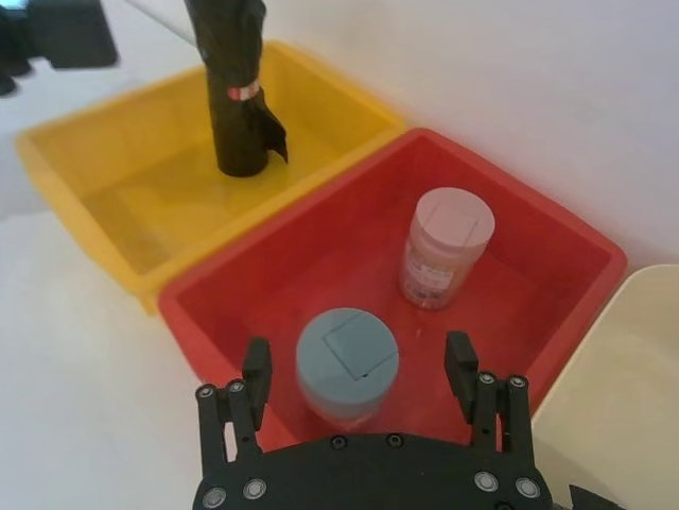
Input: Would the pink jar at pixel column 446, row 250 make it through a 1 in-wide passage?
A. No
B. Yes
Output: A. No
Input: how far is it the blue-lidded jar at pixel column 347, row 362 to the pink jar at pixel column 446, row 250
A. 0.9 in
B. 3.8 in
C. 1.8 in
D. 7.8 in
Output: B. 3.8 in
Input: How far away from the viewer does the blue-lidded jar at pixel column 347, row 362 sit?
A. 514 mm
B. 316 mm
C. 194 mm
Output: C. 194 mm
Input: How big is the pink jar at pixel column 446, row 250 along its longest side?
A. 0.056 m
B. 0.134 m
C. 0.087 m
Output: C. 0.087 m
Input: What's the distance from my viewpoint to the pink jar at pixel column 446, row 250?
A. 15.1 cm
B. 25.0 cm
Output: B. 25.0 cm
